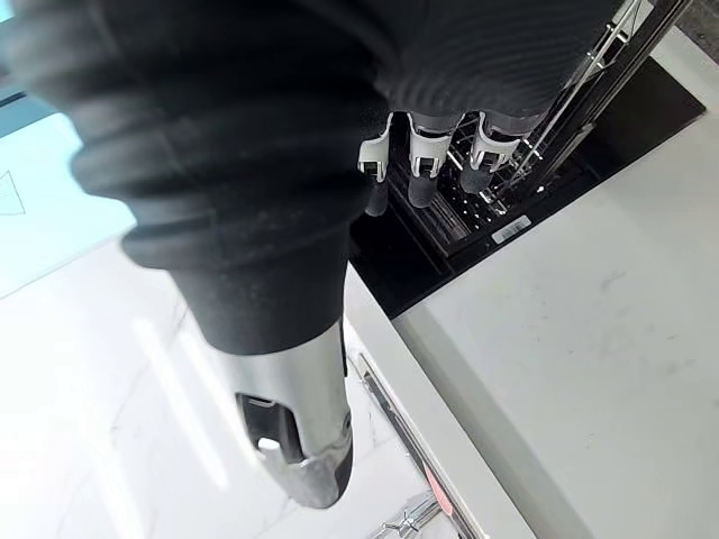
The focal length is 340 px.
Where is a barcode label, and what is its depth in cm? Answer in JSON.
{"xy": [518, 225], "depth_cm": 49.2}
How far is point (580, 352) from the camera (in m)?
0.437
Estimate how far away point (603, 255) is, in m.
0.485
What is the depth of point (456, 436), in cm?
34.7
